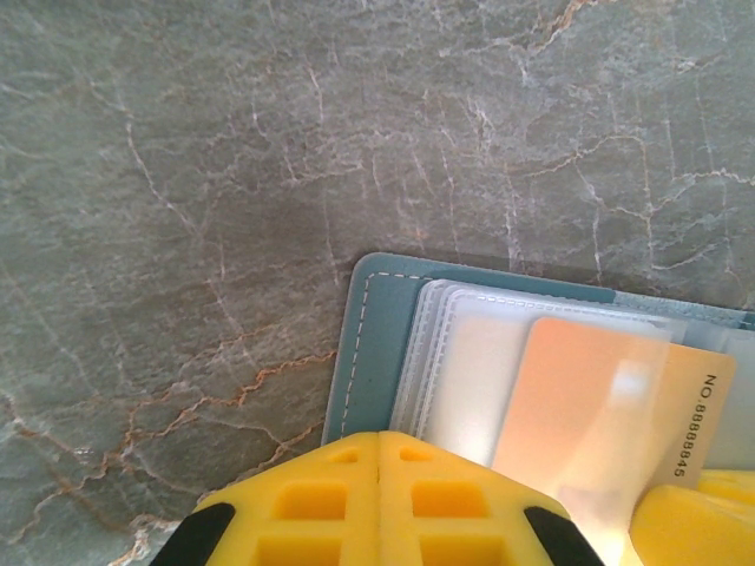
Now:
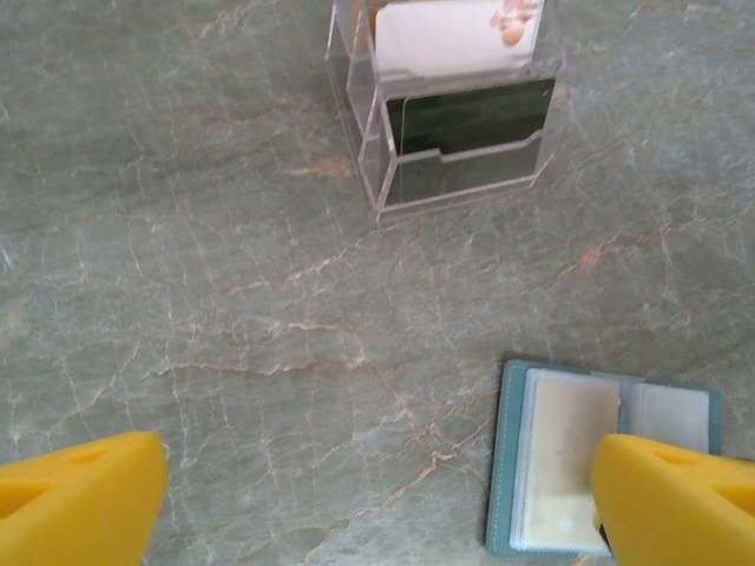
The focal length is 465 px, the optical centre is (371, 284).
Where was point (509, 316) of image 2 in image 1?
[391, 128]
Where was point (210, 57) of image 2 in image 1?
out of view
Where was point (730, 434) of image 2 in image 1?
out of view
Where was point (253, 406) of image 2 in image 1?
out of view
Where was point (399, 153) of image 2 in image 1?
out of view
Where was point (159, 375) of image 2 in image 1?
out of view
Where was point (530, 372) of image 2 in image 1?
[438, 302]
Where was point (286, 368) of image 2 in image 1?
out of view
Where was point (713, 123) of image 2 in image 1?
out of view
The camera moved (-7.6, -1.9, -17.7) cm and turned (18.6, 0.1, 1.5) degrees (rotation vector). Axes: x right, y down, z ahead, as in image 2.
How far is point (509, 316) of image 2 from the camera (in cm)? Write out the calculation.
Same point in image 1: (391, 128)
Lens distortion: small
Corrected for the turn = (391, 128) rotated by (-18.6, -0.1, -1.5) degrees = (387, 284)
Shift in x = 387 - 509 = -122 px
Pixels from centre = 387 - 371 = 16 px
Depth = (focal length * move right - pixels from centre * move ahead) / shift = (465 * (-7.6) - 16 * (-17.7)) / (-122) = (-3534 - (-283.2)) / (-122) = -3250.8 / (-122) = 26.6 cm
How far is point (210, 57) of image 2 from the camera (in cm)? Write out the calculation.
Same point in image 1: out of view, so can't triangulate
Depth by eye: about 23.2 cm
